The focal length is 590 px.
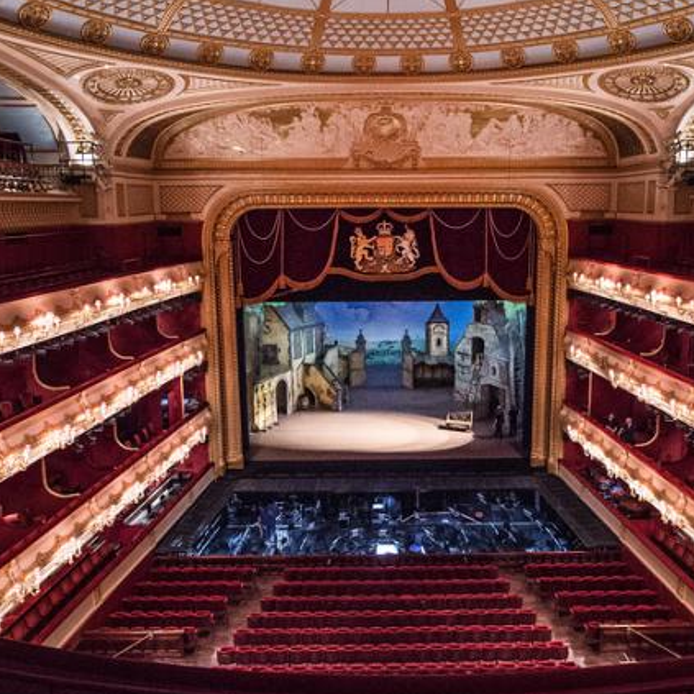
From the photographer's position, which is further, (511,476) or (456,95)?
(511,476)

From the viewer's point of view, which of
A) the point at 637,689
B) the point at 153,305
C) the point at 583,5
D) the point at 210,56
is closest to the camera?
the point at 637,689

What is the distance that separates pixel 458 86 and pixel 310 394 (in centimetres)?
1163

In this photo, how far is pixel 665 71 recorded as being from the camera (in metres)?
9.59

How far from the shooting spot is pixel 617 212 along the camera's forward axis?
13.6m

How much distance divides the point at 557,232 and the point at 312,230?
6110mm

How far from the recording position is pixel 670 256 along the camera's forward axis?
1242 cm

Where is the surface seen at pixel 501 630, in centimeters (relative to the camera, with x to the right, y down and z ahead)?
(226, 409, 883)

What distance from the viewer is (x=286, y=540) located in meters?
13.0

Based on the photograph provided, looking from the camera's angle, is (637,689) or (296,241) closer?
(637,689)

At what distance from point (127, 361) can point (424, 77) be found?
8117mm

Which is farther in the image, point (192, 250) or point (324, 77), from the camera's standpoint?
point (192, 250)

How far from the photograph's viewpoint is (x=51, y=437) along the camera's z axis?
10009 millimetres

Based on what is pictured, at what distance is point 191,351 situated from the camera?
14419 mm

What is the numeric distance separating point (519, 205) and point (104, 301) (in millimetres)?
9486

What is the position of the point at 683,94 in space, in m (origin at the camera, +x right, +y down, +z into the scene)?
(6.26, -4.70, 10.16)

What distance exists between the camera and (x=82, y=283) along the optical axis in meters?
10.9

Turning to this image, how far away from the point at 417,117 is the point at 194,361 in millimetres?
7824

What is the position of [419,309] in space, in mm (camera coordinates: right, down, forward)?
(2442, -1300, 19562)

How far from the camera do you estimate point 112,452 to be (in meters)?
13.3

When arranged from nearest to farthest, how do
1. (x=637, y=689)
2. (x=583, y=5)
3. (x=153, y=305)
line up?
1. (x=637, y=689)
2. (x=583, y=5)
3. (x=153, y=305)

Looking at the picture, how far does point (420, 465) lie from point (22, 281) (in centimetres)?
973

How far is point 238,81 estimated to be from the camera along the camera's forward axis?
10.4 m
